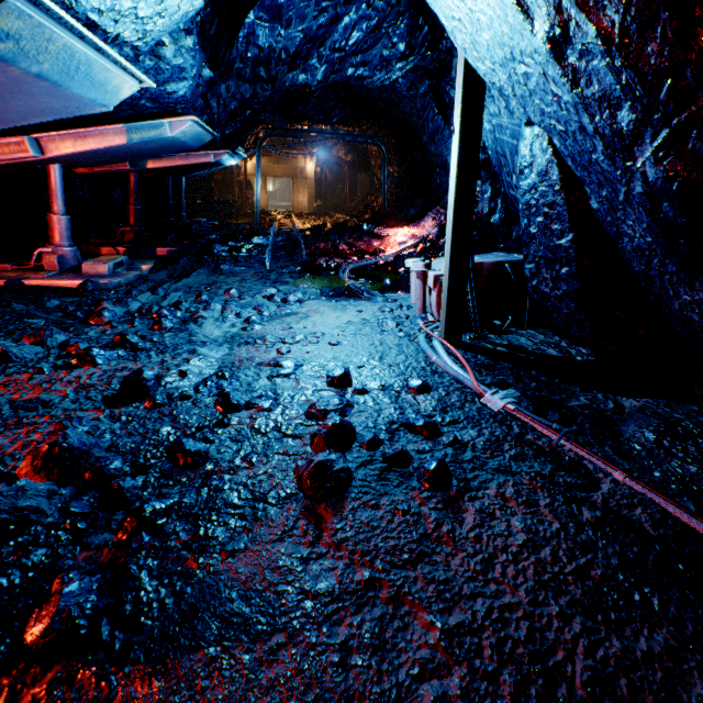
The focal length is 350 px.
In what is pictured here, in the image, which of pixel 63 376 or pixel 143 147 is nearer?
pixel 63 376

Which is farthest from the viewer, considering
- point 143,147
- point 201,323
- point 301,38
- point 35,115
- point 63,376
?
point 301,38

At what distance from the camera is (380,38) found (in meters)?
5.68

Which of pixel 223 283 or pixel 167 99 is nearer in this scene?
pixel 167 99

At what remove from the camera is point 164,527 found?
1600 mm

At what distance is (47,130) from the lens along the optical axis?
173 inches

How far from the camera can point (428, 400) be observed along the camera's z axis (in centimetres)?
268

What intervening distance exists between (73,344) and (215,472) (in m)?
1.95

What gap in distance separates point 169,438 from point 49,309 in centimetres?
329

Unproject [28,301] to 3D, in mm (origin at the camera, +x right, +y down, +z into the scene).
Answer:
(-3843, -594, 4176)

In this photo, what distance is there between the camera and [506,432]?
2.36 metres

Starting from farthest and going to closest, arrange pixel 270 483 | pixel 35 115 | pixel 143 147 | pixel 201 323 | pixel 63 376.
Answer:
pixel 143 147
pixel 201 323
pixel 35 115
pixel 63 376
pixel 270 483

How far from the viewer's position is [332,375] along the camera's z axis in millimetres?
2818

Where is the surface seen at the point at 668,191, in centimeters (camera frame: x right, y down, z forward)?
(123, -62, 137)

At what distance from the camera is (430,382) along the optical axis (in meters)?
2.92

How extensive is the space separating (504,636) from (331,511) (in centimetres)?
83

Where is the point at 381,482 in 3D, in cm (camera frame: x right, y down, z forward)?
(16, 71, 191)

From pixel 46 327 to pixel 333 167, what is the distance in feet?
81.2

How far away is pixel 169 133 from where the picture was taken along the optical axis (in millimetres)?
4457

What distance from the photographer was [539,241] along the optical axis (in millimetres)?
3328

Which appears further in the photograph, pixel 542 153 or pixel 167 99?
pixel 167 99

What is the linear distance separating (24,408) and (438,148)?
11.4 m

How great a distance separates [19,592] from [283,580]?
0.99 metres
